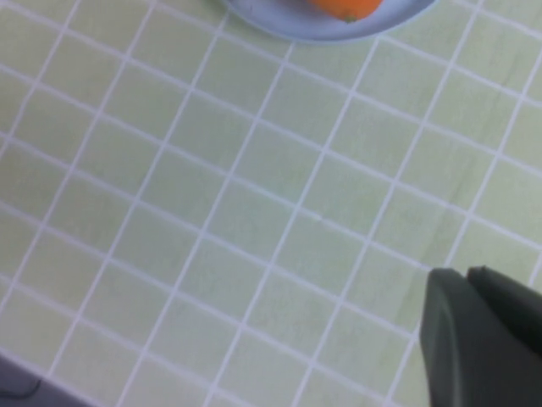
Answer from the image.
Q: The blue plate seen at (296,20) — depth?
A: Close to 33.0 centimeters.
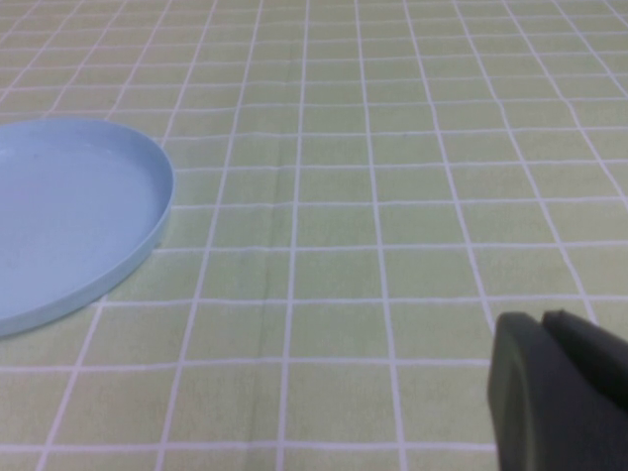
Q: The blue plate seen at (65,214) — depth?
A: Close to 33.6 centimeters.
